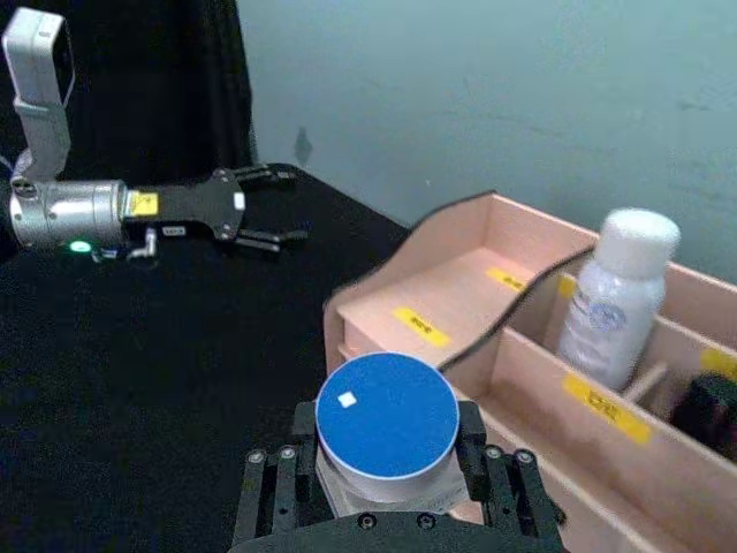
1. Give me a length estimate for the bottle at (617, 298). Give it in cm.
9.8 centimeters
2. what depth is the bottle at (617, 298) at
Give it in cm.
23.9 centimeters
